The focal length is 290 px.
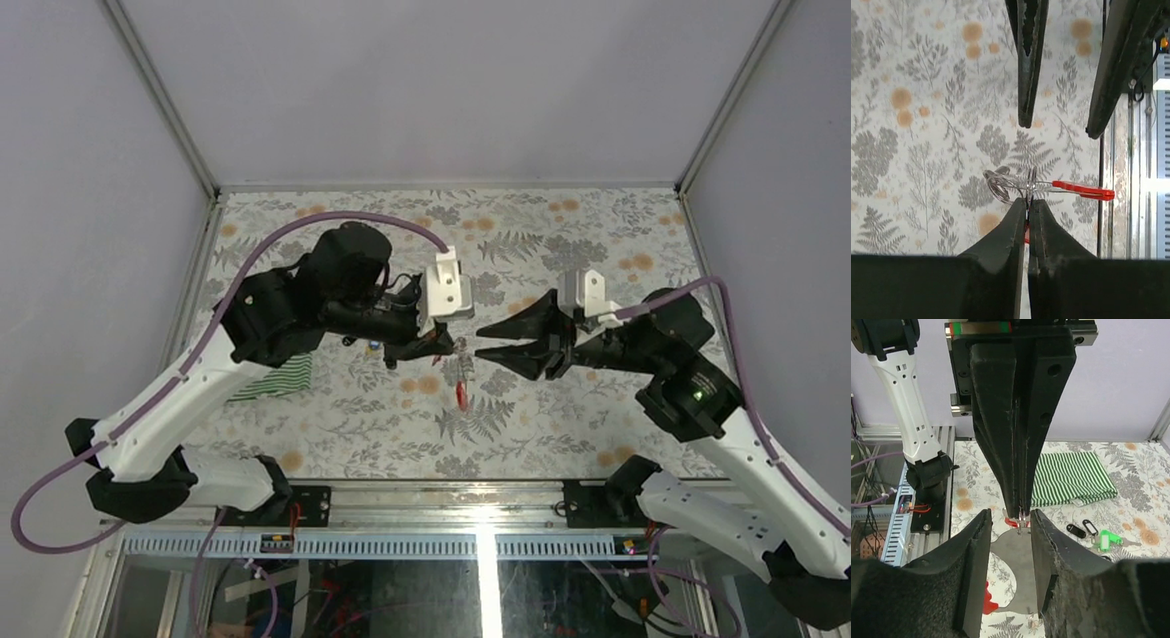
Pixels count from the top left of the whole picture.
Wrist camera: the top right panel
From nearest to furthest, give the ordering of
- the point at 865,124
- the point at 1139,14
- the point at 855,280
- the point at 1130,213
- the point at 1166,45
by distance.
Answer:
the point at 855,280 < the point at 1139,14 < the point at 1130,213 < the point at 1166,45 < the point at 865,124

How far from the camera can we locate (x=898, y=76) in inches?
21.98

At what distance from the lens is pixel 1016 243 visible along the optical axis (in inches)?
3.34

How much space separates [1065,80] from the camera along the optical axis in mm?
507

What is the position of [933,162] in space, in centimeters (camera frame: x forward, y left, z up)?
(51.9, 13.5, -0.5)

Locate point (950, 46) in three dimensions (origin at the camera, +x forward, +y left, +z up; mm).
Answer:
(552, 112, 212)

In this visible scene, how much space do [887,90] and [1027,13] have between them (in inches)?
20.88

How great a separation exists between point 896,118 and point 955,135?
0.119 m

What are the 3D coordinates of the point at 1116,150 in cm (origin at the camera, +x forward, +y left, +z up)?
(47.3, -17.9, 1.6)

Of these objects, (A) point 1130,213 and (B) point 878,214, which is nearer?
(A) point 1130,213

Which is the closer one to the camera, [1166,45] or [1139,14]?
[1139,14]

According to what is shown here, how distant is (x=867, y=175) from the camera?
21.06 inches

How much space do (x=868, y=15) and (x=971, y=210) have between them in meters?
0.439

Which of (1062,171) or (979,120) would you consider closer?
(1062,171)

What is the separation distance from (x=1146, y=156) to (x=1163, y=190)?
0.202 ft

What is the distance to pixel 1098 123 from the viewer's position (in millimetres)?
103

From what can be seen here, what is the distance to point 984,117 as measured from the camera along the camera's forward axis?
51.8cm

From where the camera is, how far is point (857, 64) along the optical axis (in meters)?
0.576

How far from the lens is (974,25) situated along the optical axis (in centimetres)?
55.2

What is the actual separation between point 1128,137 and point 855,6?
587 millimetres

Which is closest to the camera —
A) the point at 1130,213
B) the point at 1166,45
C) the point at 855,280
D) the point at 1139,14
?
the point at 855,280

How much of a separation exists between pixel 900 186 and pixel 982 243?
0.474m

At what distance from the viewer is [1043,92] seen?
0.510 m
